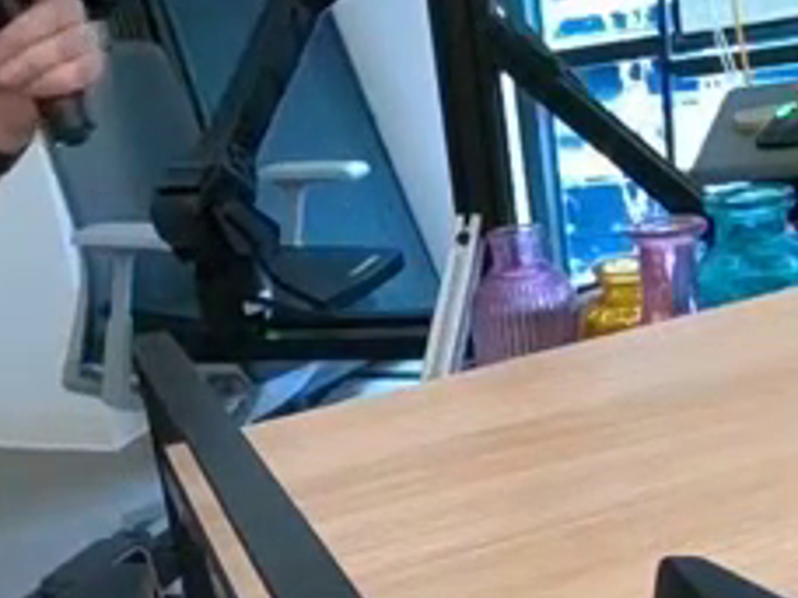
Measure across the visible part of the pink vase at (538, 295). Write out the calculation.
Actual size ~ 5.4 cm
Opposite edges: (477, 295), (572, 295)
Size in the image = 572 - 477 = 95 px
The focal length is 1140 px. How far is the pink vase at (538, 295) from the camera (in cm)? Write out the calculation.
Distance = focal length * actual size / size in the image = 1140 * 5.4 / 95 = 64.8 cm
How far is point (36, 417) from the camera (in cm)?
360.9
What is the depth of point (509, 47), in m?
0.760
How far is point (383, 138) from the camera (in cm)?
369.6
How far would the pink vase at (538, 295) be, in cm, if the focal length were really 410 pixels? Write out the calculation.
Distance = focal length * actual size / size in the image = 410 * 5.4 / 95 = 23.3 cm
